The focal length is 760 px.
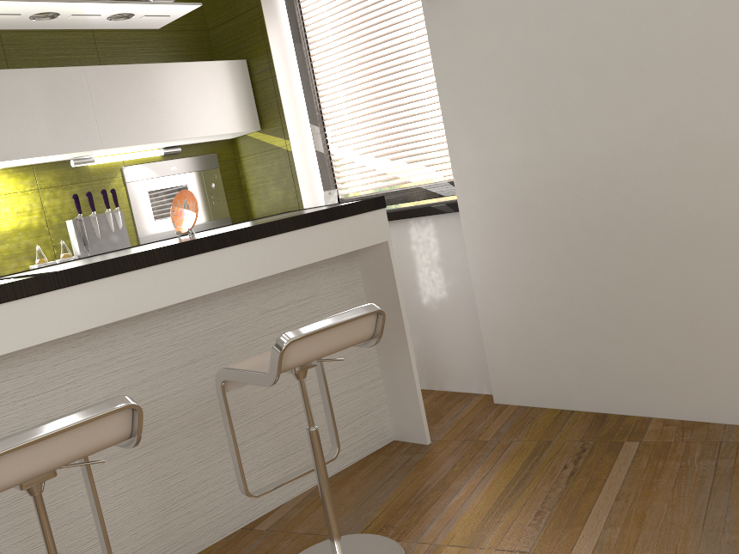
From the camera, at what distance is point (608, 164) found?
311 centimetres

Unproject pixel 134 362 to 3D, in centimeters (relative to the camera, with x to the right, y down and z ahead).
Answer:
(-82, 30, 267)

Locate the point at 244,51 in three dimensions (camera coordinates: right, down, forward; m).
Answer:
(-0.77, -1.39, 4.66)

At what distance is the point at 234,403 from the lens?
295 cm

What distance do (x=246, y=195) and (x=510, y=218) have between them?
210 cm

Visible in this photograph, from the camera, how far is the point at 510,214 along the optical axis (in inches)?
137

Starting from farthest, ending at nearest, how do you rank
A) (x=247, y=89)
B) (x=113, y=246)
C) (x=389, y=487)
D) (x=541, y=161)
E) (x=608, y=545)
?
(x=247, y=89) > (x=113, y=246) > (x=541, y=161) > (x=389, y=487) > (x=608, y=545)

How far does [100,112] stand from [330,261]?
5.23ft

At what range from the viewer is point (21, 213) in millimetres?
3985

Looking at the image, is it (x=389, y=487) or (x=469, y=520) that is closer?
(x=469, y=520)

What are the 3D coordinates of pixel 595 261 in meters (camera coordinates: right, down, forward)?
(0.96, -0.07, 3.25)

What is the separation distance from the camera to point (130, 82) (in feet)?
13.4

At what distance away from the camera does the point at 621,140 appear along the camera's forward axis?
305cm

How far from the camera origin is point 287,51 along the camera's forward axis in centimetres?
459

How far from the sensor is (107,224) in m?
4.16

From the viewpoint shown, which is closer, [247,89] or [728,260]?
[728,260]

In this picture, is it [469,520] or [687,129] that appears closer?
[469,520]

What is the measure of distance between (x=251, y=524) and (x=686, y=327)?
1.88 m

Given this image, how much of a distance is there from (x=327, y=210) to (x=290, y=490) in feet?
3.79

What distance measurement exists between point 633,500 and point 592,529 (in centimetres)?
23

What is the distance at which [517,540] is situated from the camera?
2.45 meters

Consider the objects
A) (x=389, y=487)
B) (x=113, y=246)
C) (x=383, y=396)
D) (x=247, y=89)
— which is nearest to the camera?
(x=389, y=487)

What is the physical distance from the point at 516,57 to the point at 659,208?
0.89 metres
